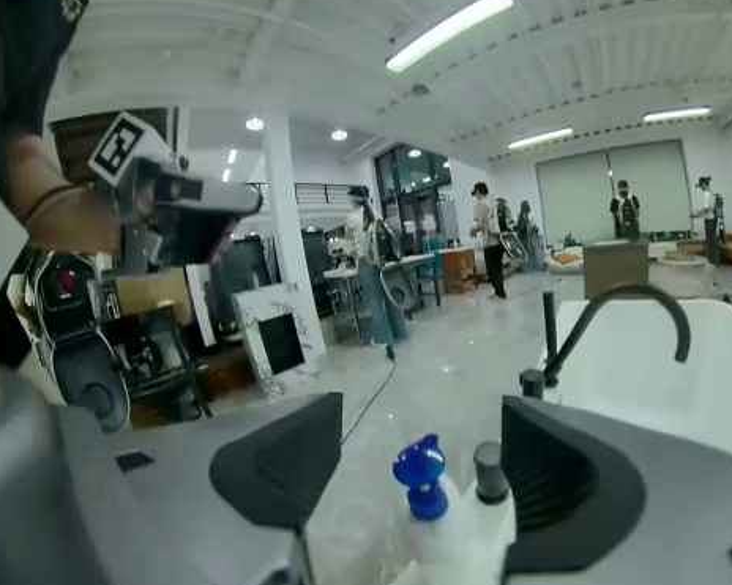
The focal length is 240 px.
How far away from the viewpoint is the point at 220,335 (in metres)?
2.240

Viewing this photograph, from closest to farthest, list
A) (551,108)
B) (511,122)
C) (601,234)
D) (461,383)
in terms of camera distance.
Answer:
(461,383)
(551,108)
(511,122)
(601,234)

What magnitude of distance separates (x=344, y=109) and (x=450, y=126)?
192.2cm

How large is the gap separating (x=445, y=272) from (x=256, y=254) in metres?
3.085

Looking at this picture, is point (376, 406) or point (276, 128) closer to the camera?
point (376, 406)

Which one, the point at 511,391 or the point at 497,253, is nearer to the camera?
the point at 511,391

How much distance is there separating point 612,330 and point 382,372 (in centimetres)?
156.3

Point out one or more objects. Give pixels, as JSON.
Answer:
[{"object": "bottle", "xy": [429, 517]}]

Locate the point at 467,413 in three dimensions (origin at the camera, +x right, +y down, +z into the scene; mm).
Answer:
(535, 681, 1154)

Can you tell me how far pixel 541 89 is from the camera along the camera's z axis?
2.052 m

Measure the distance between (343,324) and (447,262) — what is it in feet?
7.556

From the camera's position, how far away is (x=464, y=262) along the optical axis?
394.9 centimetres

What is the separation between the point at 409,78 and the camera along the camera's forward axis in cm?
215.5

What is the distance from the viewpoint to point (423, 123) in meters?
3.290

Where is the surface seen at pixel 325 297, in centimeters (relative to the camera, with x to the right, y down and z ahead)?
(-49.1, 5.9, 293.6)

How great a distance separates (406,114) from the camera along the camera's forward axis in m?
2.993

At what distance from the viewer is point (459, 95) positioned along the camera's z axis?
2.470m

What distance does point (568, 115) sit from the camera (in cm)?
254.8
